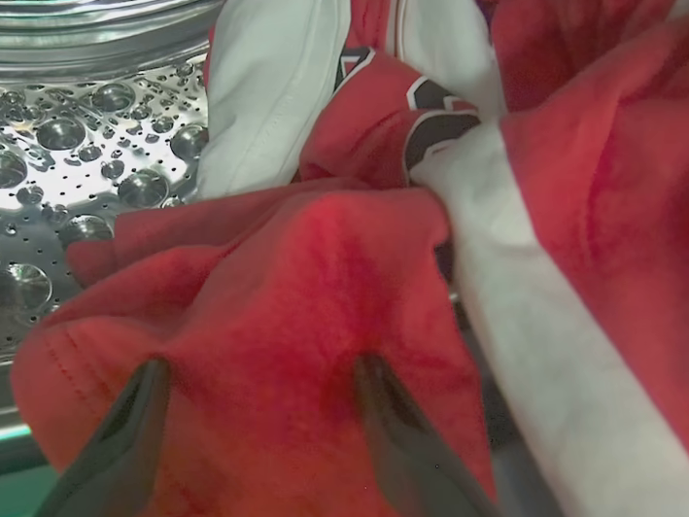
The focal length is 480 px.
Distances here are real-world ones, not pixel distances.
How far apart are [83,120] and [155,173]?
1.99 inches

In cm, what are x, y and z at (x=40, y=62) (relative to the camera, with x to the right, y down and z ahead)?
(-16.6, -10.9, 23.9)

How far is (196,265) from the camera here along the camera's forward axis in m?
0.11

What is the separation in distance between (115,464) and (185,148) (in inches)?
7.94

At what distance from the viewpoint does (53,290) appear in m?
0.19

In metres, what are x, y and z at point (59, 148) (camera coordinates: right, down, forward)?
(-0.144, -0.057, 0.222)

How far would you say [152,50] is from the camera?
26.3 cm

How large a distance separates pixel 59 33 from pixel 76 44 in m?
0.01

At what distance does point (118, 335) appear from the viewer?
0.313 feet

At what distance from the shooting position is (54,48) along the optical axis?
0.801 feet

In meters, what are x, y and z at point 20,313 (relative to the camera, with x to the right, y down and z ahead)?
(-0.136, 0.023, 0.179)

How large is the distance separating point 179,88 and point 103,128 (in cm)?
4.8

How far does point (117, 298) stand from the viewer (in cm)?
10.8

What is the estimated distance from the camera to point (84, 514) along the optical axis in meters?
0.06

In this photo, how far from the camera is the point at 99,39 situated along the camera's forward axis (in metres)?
0.25

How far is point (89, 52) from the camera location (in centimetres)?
25.1
